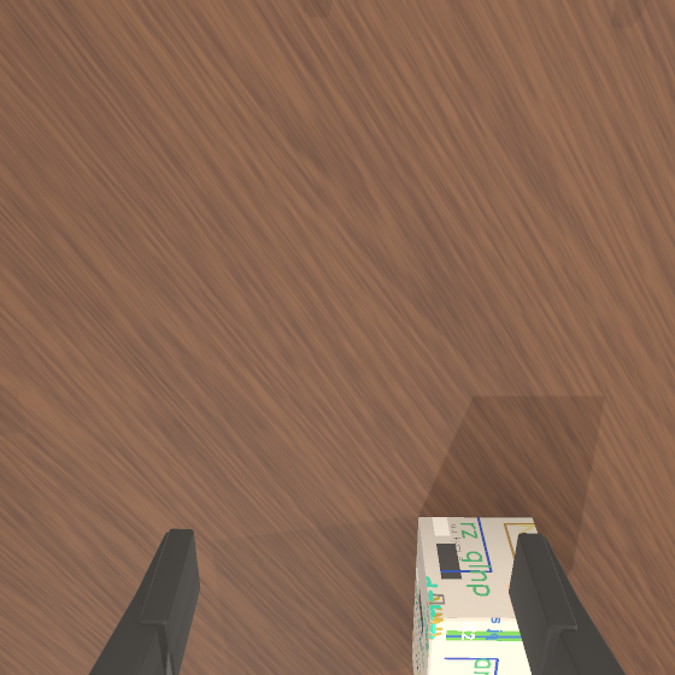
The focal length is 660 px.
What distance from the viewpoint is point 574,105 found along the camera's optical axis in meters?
0.199

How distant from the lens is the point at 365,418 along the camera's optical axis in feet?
0.825

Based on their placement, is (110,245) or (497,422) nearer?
(110,245)

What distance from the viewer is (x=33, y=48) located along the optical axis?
196mm

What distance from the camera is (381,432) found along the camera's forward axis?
254mm

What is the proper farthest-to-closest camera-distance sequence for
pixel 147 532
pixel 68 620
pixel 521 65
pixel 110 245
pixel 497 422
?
pixel 68 620 > pixel 147 532 > pixel 497 422 > pixel 110 245 > pixel 521 65

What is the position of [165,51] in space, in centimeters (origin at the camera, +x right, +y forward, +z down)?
(-5.1, 19.5, -8.5)

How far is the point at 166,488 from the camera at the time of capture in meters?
0.269

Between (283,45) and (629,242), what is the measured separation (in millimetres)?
128

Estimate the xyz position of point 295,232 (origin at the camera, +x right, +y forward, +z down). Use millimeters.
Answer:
(-14, 219, -35)

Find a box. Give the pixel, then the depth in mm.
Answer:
[467,597], 234 mm

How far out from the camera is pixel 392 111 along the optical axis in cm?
20.1

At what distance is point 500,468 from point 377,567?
0.072m

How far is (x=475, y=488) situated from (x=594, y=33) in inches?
6.60

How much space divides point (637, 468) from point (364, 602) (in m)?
0.130

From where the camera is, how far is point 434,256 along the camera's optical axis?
0.727ft

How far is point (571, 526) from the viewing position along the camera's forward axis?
10.72 inches
